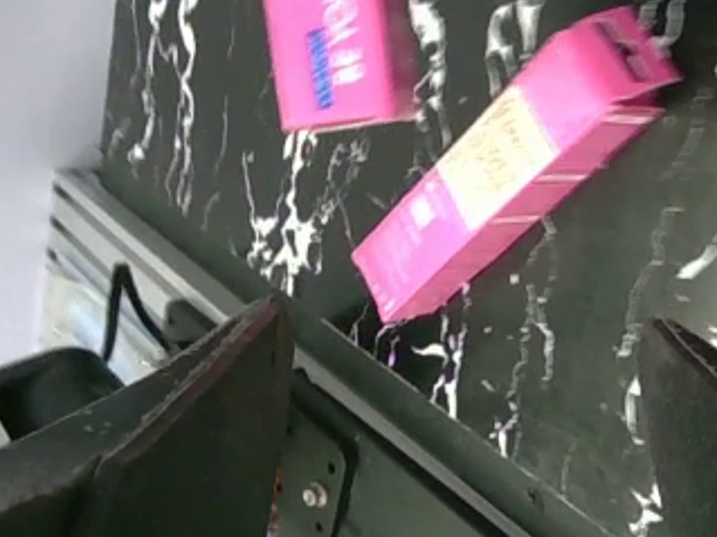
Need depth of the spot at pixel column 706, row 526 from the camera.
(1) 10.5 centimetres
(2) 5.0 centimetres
1
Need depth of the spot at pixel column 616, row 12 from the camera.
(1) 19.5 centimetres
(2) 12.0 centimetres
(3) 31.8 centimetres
3
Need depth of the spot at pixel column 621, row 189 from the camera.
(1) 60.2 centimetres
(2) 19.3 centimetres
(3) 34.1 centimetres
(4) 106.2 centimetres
3
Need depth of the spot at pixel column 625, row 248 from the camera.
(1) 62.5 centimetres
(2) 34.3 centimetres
2
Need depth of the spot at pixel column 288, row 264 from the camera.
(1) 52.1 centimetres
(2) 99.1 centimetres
1
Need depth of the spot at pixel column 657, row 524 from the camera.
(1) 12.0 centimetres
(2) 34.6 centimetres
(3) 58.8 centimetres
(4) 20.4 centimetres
2
